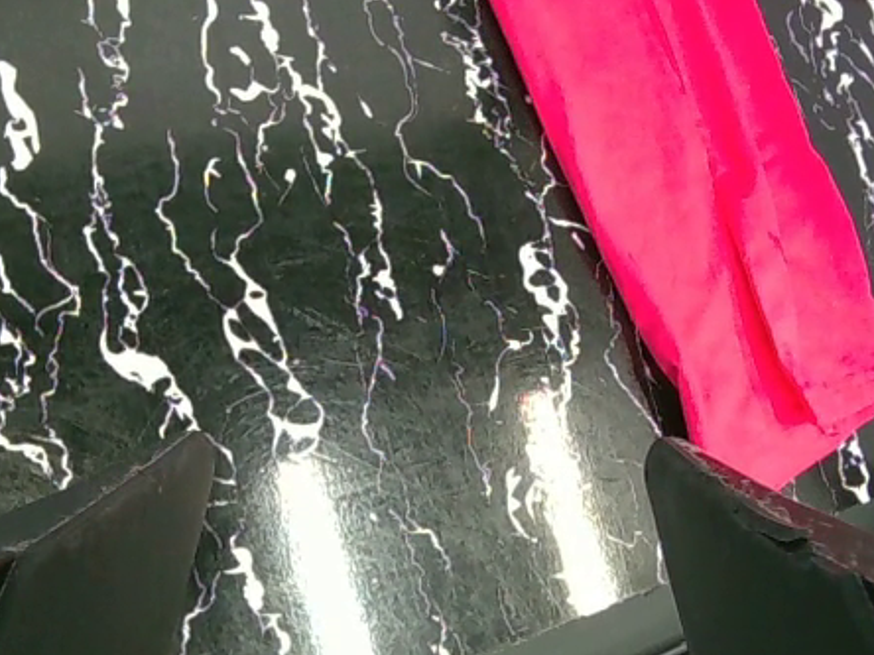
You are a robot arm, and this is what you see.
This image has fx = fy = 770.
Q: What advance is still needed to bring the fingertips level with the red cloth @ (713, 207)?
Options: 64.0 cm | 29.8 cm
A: 29.8 cm
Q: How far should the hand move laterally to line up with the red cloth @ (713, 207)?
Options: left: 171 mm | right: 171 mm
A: right: 171 mm
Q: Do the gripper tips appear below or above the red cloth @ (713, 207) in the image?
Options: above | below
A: below
